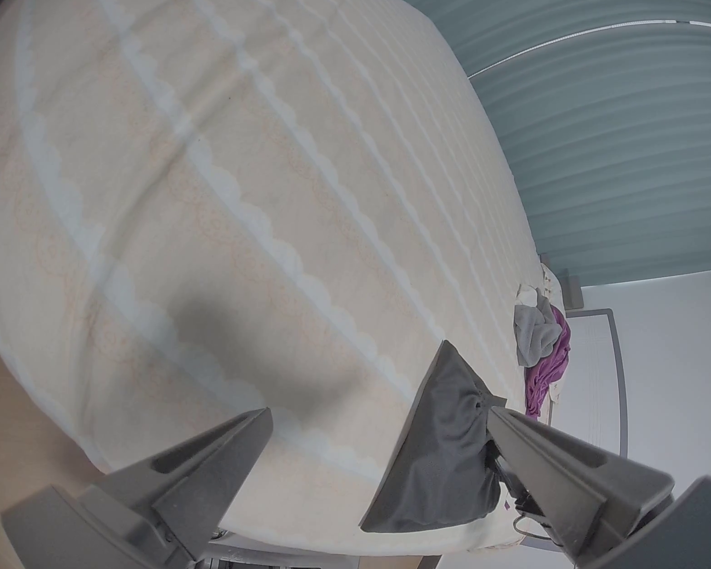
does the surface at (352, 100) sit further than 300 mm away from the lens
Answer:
no
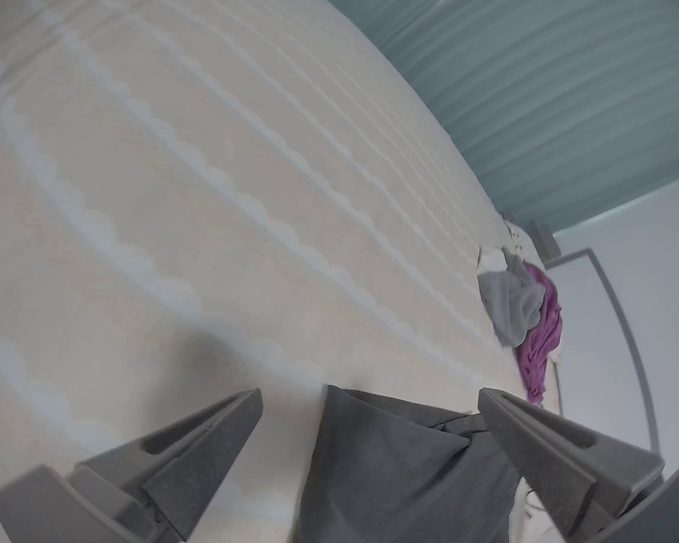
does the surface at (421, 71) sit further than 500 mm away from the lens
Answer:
yes
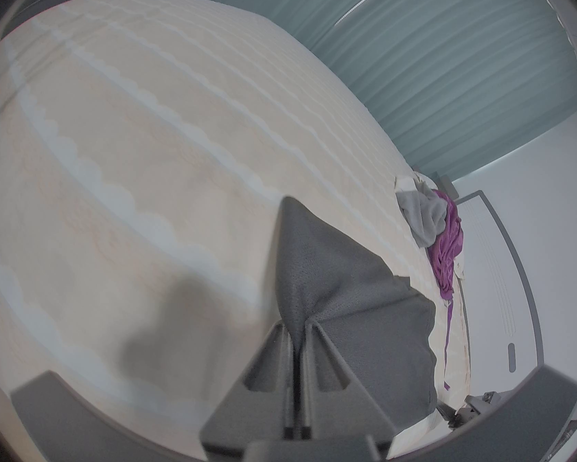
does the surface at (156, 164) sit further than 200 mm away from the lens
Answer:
no
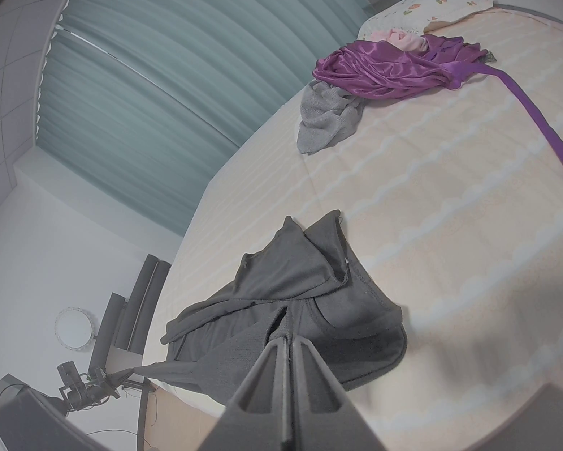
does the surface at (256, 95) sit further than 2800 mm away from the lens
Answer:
no
